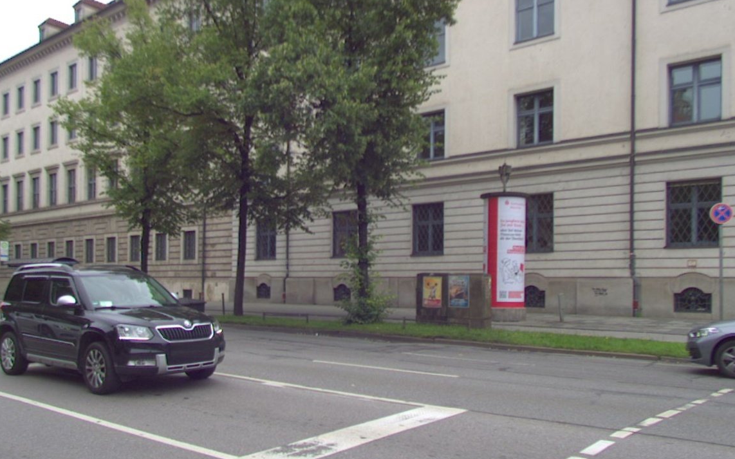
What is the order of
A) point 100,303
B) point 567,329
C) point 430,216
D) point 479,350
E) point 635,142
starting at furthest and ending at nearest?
point 430,216 > point 635,142 > point 567,329 > point 479,350 > point 100,303

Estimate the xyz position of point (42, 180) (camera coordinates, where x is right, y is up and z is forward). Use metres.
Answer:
(-26.90, 3.96, 51.28)

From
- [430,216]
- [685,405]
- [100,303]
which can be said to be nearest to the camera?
[685,405]

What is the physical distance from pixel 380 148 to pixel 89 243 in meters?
35.3

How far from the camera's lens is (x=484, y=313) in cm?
1796

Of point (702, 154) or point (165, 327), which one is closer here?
point (165, 327)

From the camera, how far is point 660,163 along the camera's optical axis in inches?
926

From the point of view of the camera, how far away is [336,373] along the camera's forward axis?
1051cm

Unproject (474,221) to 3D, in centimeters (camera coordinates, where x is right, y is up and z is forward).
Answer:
(442, 27, 2755)

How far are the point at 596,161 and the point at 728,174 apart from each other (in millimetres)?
4189

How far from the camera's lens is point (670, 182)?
2331 cm

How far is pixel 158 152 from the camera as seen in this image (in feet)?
82.2

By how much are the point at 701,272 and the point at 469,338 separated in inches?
409

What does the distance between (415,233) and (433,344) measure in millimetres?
12877

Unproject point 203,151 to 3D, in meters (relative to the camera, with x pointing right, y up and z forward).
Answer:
(-6.09, 2.80, 23.51)

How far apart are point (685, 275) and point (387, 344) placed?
11.5 m

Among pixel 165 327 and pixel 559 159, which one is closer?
pixel 165 327

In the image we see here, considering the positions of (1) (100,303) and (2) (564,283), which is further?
(2) (564,283)

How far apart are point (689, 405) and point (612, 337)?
9.99m

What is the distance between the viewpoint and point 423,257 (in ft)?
95.8

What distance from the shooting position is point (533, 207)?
1036 inches

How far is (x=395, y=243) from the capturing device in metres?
29.8

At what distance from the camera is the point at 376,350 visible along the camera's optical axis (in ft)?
49.6
